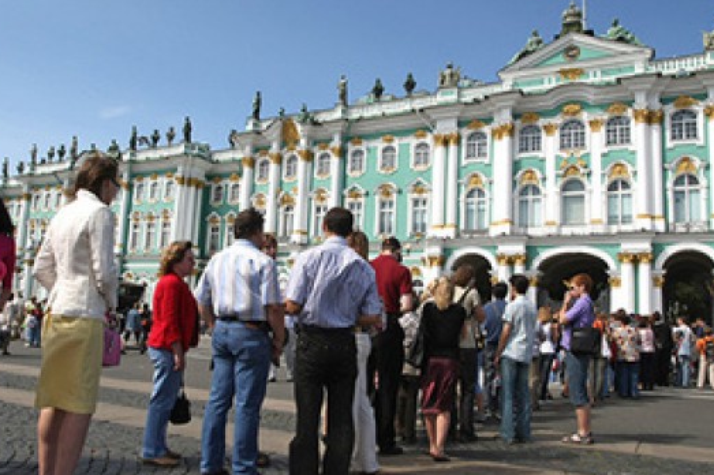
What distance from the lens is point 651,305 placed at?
86.6ft

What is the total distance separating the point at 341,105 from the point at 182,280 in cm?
3234

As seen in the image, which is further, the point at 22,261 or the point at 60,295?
the point at 22,261

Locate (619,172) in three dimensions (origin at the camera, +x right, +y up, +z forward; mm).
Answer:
(12535, 3095, 28397)

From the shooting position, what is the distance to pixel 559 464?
5.73 meters

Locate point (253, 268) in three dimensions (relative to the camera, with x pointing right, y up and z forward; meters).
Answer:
(-0.81, -0.24, 4.53)

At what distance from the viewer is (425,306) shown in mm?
6144

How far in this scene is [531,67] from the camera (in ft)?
101

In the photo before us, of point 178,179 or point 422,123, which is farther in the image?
point 178,179

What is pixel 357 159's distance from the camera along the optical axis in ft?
118

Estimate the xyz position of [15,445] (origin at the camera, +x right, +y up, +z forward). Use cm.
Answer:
(-322, -196, 543)

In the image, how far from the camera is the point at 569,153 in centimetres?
2961

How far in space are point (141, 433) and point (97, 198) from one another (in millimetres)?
3468

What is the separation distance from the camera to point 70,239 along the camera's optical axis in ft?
11.6

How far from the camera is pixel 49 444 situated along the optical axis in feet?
11.3

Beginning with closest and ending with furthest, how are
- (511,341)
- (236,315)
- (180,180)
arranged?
1. (236,315)
2. (511,341)
3. (180,180)

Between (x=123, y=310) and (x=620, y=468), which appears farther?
(x=123, y=310)

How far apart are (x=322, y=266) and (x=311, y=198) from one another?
3312 centimetres

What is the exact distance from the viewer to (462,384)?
7.04m

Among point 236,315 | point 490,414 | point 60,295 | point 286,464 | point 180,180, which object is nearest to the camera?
point 60,295

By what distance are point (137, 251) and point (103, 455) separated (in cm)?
4190

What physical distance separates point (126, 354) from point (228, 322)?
18028 millimetres

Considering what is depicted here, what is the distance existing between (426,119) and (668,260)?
566 inches
